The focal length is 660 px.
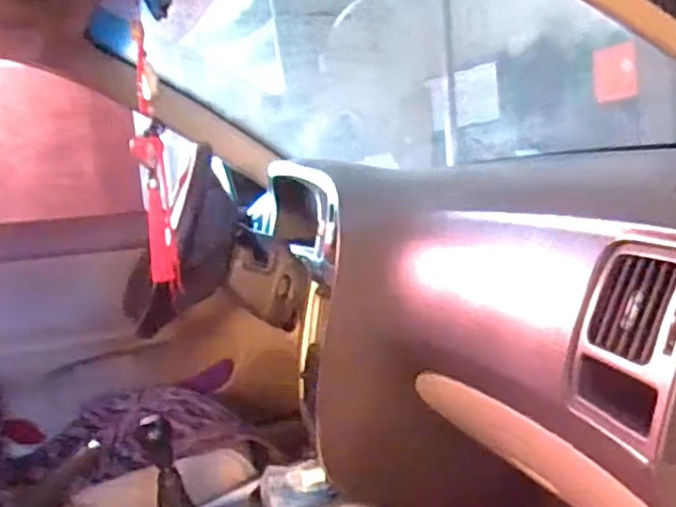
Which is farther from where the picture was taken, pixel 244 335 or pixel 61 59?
pixel 244 335

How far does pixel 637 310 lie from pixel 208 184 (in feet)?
2.84

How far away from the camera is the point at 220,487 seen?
3.538 feet

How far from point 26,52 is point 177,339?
0.89 metres

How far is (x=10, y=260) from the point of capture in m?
1.69

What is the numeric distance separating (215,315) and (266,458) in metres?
0.53

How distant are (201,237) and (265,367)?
2.510 feet

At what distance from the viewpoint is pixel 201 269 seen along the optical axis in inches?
46.88

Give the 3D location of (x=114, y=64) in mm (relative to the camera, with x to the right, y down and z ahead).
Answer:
(-487, -412, 1450)

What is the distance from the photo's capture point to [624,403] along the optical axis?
1.541ft

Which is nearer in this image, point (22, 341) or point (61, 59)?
point (61, 59)

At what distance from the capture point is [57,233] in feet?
6.12

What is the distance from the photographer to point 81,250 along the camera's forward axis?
191.8 centimetres

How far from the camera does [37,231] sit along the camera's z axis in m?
1.80

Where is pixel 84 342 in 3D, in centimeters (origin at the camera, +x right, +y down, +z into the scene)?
(-68.4, 24.0, 179.3)

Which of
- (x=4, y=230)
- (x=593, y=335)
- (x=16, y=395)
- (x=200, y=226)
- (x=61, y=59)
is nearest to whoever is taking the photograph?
(x=593, y=335)

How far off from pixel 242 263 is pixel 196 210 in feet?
0.47

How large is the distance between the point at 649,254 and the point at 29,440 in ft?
4.93

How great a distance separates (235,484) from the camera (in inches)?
43.37

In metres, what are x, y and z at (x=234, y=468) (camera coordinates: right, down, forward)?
(-0.173, 0.361, 1.116)

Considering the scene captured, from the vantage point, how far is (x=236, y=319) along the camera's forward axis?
1.76 m

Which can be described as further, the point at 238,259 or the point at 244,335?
the point at 244,335

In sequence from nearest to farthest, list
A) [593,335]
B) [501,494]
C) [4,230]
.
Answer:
1. [593,335]
2. [501,494]
3. [4,230]
